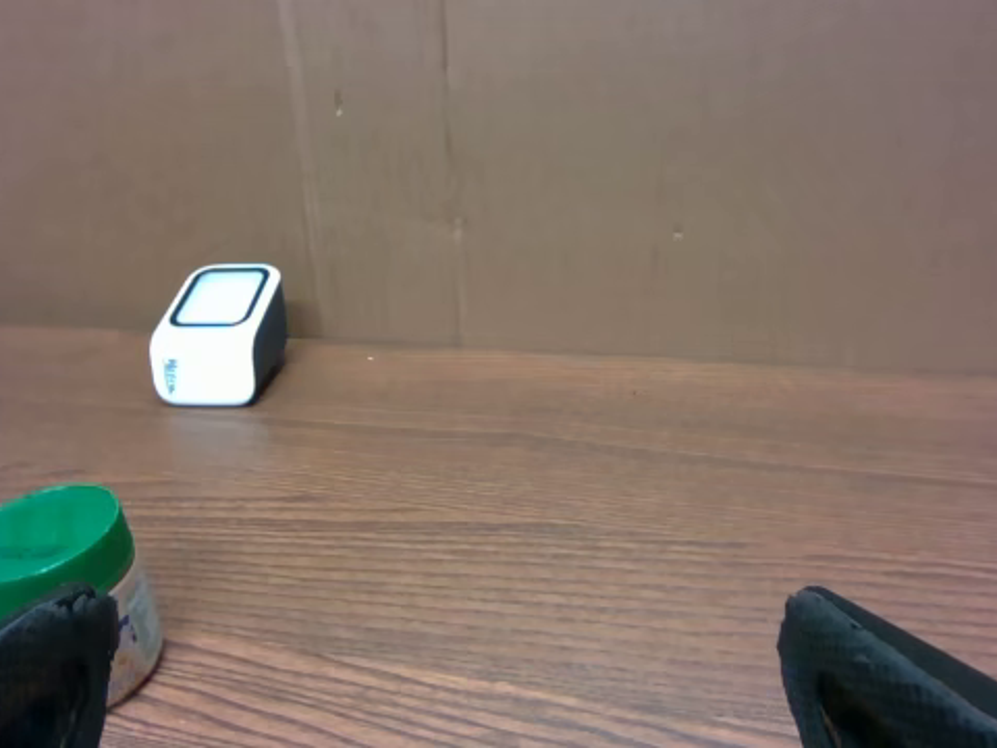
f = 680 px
The white barcode scanner at (221, 335) is roughly 11cm across.
From where the picture was taken, the white barcode scanner at (221, 335) is about 55cm away.
